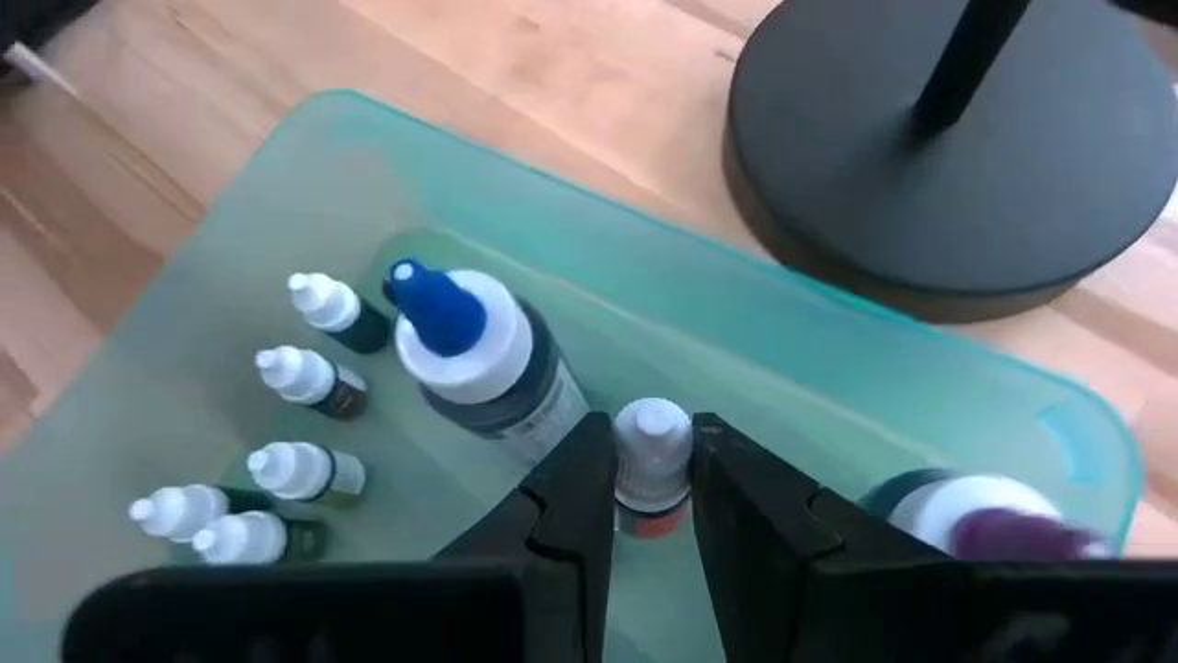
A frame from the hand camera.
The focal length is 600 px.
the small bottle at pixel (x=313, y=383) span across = 17 mm
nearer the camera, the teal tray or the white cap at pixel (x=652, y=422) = the white cap
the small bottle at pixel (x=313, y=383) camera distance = 196 mm
